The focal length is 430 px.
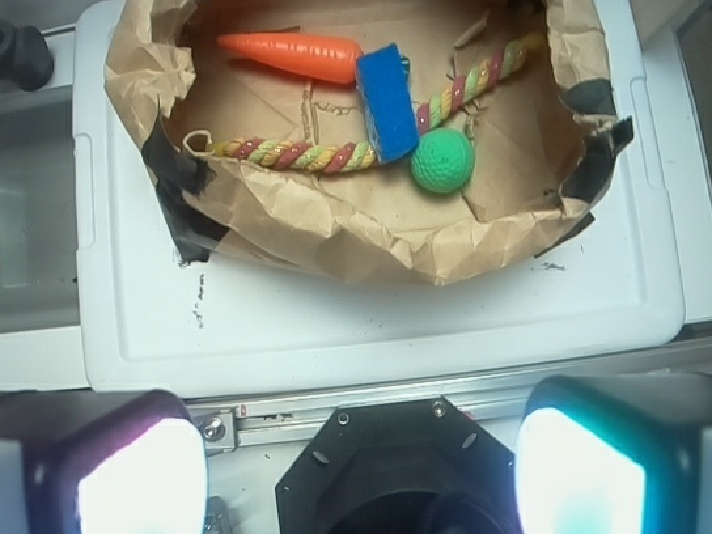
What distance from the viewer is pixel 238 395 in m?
0.287

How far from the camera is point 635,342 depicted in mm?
286

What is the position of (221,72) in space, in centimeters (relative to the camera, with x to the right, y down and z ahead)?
(-9.6, -13.9, 30.2)

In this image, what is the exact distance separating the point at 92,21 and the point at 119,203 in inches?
5.81

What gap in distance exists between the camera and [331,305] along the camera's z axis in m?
0.287

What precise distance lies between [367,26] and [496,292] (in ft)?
0.690

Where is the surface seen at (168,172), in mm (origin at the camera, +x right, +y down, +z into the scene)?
(-88, -44, 198)

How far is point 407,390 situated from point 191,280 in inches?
6.39

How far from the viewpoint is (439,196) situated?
0.293 m

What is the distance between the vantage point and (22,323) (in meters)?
0.301

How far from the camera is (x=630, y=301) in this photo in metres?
0.288

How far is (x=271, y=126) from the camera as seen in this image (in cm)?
30.0

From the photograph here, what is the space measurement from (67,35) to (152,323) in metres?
0.237

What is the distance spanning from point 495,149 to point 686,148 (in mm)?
142

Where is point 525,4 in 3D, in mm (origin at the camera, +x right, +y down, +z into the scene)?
(115, -178, 282)

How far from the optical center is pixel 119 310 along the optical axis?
28.8 cm

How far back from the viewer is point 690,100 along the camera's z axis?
0.981 ft

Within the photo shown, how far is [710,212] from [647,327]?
0.098 meters
